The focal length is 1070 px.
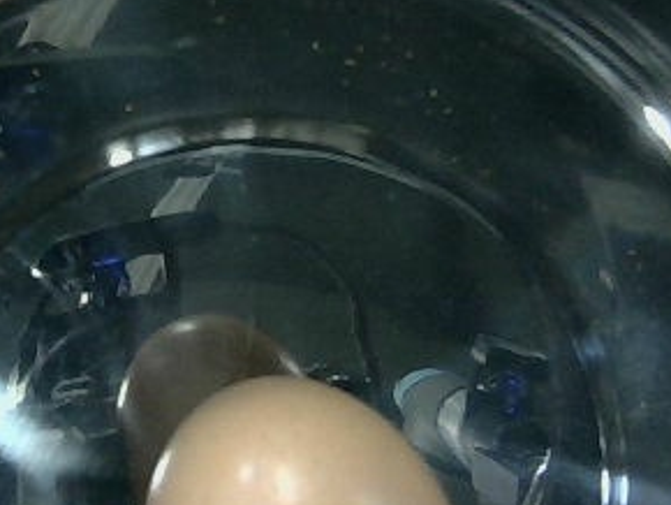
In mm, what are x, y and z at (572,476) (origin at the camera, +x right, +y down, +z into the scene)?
(43, 41, 206)

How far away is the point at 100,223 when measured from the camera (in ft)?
0.577

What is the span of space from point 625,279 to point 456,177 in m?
0.035

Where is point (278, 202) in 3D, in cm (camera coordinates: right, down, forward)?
(-1.0, -0.9, 18.5)

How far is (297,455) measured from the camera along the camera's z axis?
5.40 inches

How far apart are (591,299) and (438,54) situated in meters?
0.056

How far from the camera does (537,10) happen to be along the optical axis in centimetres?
16.7

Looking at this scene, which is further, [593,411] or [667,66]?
[593,411]

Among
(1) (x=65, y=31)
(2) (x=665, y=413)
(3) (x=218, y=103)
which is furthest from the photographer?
(2) (x=665, y=413)

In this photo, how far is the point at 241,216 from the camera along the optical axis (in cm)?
18.3

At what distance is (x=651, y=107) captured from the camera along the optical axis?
7.02 inches

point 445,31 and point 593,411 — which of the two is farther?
point 593,411

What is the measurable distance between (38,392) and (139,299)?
0.074 ft

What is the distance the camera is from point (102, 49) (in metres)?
0.160

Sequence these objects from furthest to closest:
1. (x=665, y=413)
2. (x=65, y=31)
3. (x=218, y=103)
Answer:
1. (x=665, y=413)
2. (x=218, y=103)
3. (x=65, y=31)

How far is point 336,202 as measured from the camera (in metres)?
0.188

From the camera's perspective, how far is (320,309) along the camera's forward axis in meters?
0.190

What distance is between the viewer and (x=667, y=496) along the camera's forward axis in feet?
0.662

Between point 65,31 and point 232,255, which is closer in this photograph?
point 65,31

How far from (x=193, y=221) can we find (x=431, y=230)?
0.140 feet

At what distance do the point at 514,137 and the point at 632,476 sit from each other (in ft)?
0.222

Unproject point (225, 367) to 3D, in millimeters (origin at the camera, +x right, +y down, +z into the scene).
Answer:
(-18, 19, 177)

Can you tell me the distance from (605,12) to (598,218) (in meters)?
0.040
